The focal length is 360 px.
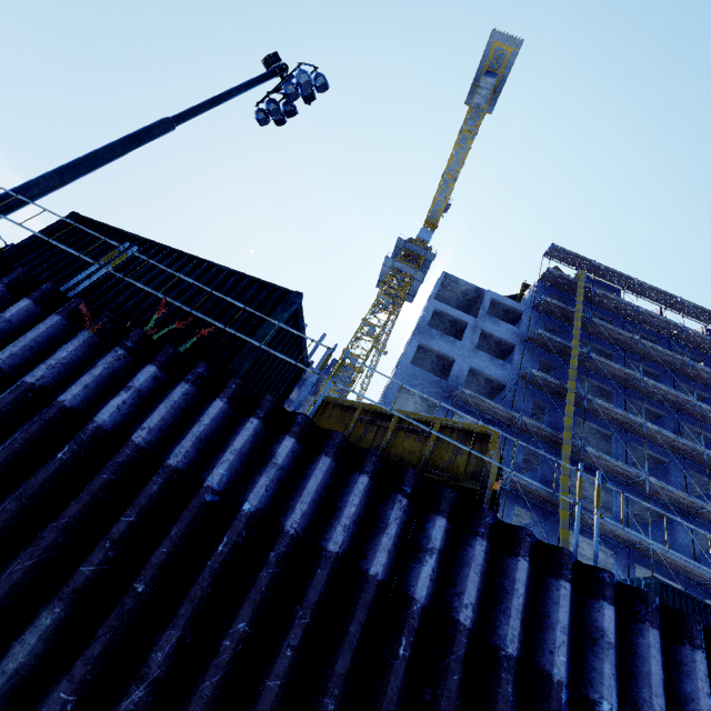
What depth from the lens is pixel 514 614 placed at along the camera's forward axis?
3701 millimetres

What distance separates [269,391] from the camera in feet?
24.0

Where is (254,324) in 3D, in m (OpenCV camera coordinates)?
(-1.82, -0.55, 6.42)

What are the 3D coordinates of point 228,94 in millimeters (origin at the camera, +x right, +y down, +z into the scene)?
(-3754, -7689, 10492)

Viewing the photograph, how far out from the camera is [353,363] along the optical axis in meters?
39.5

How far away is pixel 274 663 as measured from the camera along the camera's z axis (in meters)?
3.17

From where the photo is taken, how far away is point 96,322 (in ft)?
15.5

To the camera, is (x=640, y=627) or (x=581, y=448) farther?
(x=581, y=448)

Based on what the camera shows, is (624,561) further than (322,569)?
Yes

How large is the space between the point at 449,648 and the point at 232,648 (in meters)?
2.05

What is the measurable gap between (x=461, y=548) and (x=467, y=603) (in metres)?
0.53

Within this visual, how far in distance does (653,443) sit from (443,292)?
62.5ft

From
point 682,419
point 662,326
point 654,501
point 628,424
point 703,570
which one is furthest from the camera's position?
point 662,326

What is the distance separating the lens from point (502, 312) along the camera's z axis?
104 ft

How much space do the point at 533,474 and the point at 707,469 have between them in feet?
32.6

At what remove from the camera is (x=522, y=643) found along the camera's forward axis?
12.0ft

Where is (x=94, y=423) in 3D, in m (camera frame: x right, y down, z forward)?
(-2.94, 0.77, 4.02)

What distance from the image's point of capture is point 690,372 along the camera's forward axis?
2834 centimetres

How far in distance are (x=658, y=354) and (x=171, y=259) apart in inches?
1381

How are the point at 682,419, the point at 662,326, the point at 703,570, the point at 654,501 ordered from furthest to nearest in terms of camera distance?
the point at 662,326 → the point at 682,419 → the point at 654,501 → the point at 703,570

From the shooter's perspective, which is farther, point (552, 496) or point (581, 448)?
point (581, 448)

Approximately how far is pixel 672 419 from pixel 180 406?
3401cm

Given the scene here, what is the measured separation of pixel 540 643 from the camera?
145 inches
